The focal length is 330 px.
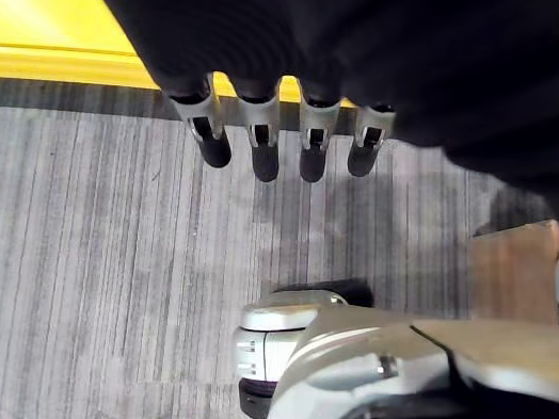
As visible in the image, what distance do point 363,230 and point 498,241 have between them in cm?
21.4

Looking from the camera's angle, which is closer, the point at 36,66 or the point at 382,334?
the point at 382,334

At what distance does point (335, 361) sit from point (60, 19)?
1.551 ft

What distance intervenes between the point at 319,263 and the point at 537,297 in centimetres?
31.3

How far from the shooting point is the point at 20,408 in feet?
1.675

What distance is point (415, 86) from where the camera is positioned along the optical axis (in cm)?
7.9

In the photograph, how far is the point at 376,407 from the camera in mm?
109

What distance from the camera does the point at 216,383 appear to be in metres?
0.526

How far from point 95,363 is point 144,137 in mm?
393

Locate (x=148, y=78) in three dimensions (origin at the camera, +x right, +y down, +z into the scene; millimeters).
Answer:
(-151, -150, 409)

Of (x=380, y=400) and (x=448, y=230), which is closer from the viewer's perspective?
(x=380, y=400)

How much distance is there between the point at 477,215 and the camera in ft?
1.975

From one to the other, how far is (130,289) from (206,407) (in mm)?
233

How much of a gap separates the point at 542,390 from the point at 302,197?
0.523 meters

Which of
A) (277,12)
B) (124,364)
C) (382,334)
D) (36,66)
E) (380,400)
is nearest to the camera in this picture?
(277,12)

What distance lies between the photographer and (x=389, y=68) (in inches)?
2.89

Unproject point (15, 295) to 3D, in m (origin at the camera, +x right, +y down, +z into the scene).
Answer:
(-0.436, 0.144, 0.549)

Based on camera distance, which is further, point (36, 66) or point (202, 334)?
point (202, 334)

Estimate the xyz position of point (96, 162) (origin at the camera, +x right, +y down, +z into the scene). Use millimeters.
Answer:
(-320, -80, 604)

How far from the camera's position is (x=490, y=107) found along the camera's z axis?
0.075 meters

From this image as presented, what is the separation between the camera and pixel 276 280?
56.7 centimetres

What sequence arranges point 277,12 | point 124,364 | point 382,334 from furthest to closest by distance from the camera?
point 124,364 → point 382,334 → point 277,12

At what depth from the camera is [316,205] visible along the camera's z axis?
60.1cm
